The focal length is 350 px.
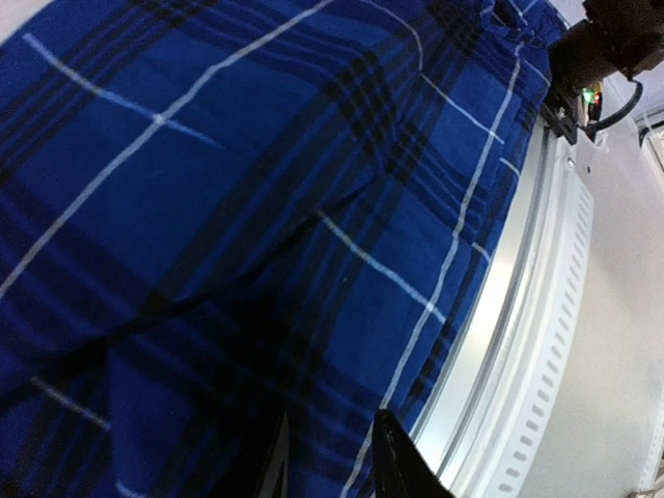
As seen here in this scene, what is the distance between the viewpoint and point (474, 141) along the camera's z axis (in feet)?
0.601

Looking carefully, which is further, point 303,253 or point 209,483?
point 303,253

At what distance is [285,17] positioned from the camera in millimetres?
133

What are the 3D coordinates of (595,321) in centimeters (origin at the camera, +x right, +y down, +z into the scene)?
(22.3, 6.5, 23.4)

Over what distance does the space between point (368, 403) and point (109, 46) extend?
178 millimetres

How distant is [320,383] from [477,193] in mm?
128

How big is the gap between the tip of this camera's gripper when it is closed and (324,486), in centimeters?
3.4

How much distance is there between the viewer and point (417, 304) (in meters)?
0.144

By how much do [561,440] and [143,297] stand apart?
0.926ft

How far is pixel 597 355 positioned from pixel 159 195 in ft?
1.075

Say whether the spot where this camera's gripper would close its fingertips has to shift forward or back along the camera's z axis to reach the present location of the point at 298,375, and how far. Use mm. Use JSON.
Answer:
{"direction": "forward", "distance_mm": 19}

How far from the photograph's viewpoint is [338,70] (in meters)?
0.120

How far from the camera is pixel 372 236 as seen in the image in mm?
141

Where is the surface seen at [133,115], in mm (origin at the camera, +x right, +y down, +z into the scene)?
(-65, -43, 100)

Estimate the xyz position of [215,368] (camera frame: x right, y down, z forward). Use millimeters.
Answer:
(-34, 37, 97)

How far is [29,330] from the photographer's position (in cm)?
6.8

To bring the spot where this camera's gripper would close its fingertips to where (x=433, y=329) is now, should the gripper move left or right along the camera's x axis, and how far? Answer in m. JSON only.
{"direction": "right", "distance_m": 0.045}

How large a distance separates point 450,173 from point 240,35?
12.0 centimetres

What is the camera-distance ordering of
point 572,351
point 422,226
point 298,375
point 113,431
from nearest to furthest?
point 113,431, point 298,375, point 422,226, point 572,351

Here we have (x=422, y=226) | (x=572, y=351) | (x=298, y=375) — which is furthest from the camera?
(x=572, y=351)

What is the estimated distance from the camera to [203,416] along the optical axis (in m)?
0.092

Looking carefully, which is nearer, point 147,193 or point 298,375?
point 147,193

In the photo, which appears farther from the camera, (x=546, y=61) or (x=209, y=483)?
(x=546, y=61)

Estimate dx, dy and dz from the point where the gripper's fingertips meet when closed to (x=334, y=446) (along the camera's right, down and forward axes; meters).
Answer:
(0.001, 0.018, 0.017)

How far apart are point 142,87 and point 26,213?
0.059m

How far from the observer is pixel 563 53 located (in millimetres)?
251

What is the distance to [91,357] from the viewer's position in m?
0.093
